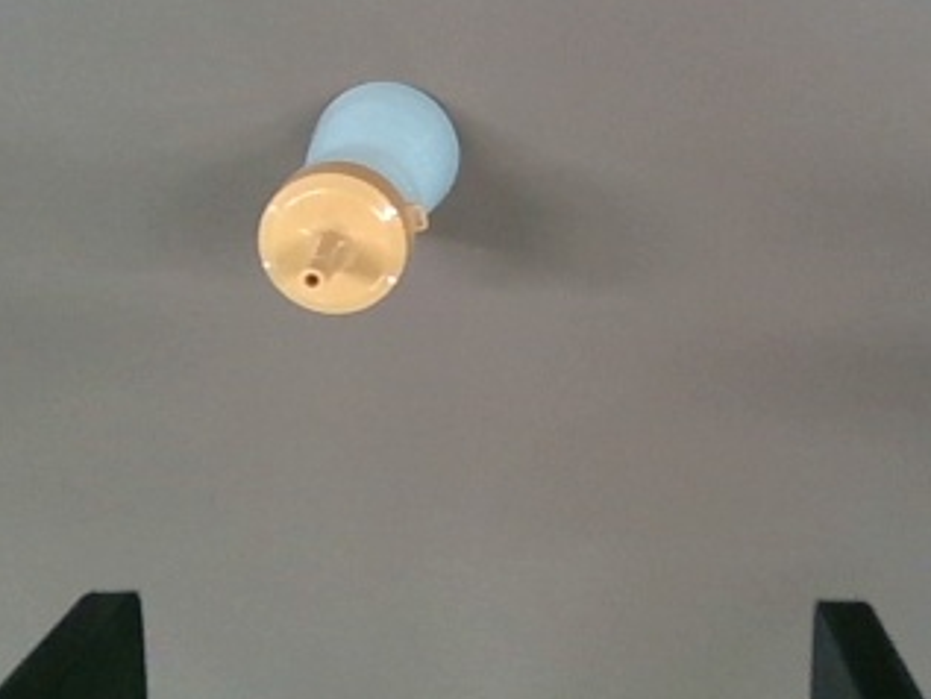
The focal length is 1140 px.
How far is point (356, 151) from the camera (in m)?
0.450
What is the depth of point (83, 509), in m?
0.613
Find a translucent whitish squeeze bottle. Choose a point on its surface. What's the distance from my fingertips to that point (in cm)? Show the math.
Where the fingertips would meet: at (487, 624), depth ~ 16.4 cm
Translucent whitish squeeze bottle: at (342, 221), depth ~ 40.0 cm
Ahead = object depth - fingertip depth = 40.0 - 16.4 = 23.6 cm
Right of the fingertips ~ -6.6 cm
Down from the fingertips ~ -5.6 cm
Straight-line distance = sqrt(ahead**2 + right**2 + down**2) = sqrt(23.6**2 + (-6.6)**2 + (-5.6)**2) = 25.1 cm
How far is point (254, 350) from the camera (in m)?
0.586
